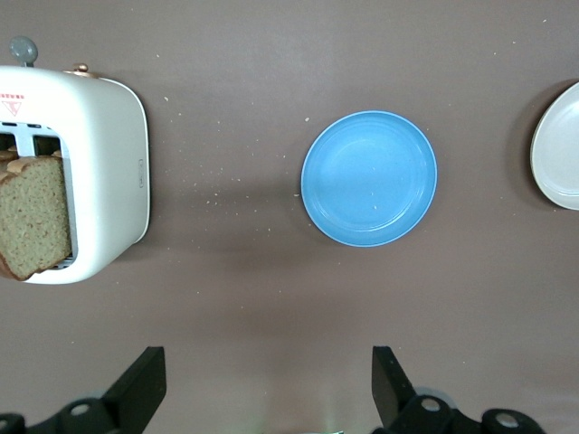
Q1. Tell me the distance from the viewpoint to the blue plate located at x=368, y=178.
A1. 0.521 meters

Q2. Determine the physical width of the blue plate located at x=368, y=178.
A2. 0.200 meters

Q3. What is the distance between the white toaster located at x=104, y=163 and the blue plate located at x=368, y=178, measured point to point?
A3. 0.347 meters

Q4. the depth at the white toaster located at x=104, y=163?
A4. 0.365 meters

